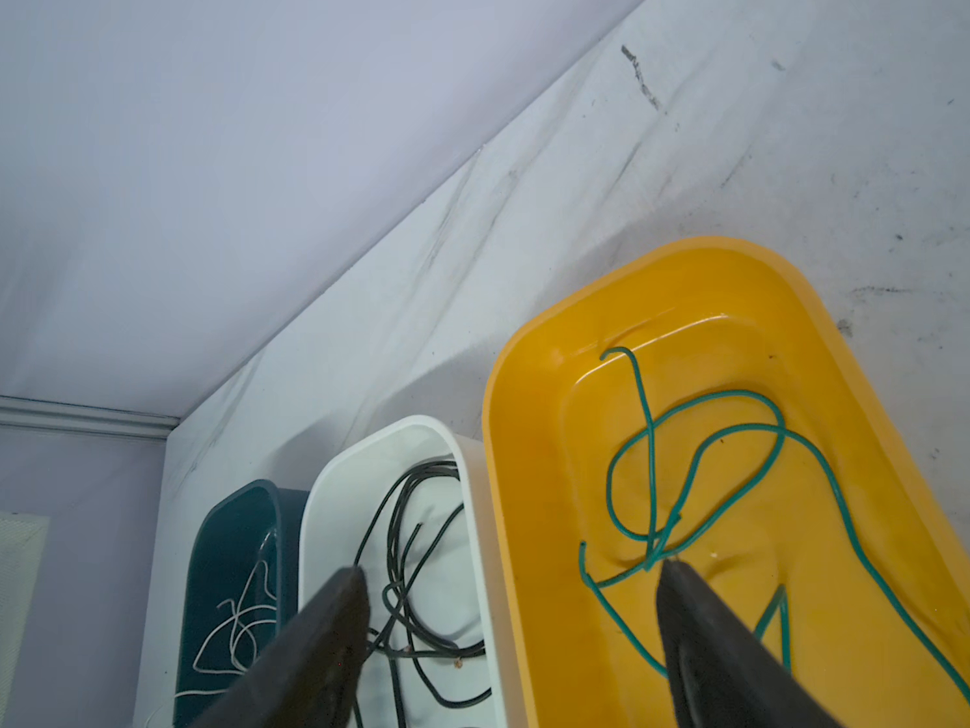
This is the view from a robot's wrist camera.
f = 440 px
which way to nudge the arm for the yellow bin seen at (721, 317), left or right
Tell me briefly.
Answer: Right.
Estimate how much forward motion is left before the fingertips draw even with the yellow bin seen at (721, 317). (Unit: centimetres) Tell me briefly.
Answer: Approx. 15 centimeters.
